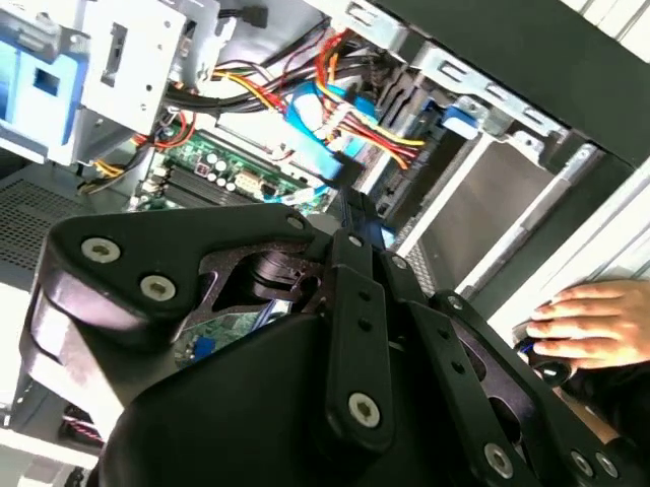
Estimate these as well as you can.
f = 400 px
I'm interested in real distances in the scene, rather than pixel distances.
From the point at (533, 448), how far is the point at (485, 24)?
15.7 cm

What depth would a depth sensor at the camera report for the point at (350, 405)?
6.4 cm

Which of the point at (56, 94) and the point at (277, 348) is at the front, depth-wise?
the point at (277, 348)

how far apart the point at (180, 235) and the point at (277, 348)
3.2 cm

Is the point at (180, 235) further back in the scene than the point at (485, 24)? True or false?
false

